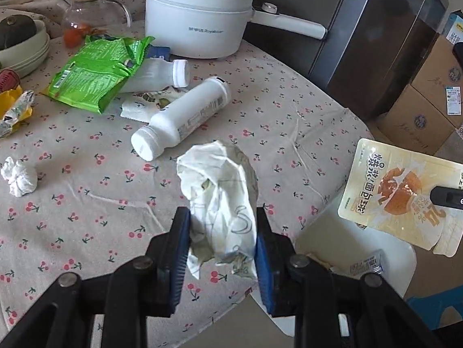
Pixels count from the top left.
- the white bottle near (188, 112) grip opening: 4.6 centimeters.
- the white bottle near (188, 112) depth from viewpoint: 31.1 centimeters.
